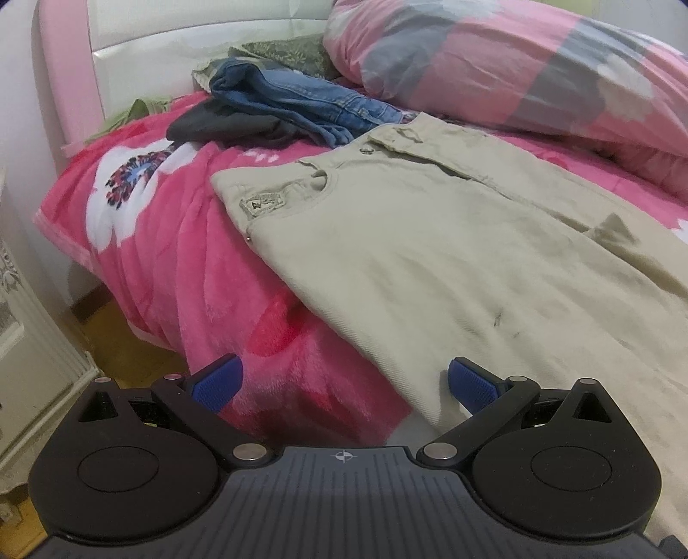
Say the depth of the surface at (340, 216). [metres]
0.223 metres or so.

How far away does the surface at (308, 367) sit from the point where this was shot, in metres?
Estimated at 0.169 metres.

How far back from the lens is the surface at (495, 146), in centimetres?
39.4 centimetres, roughly.

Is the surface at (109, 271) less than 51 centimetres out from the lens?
Yes.

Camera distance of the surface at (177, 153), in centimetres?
33.1 centimetres or so.

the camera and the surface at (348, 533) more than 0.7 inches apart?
Yes.

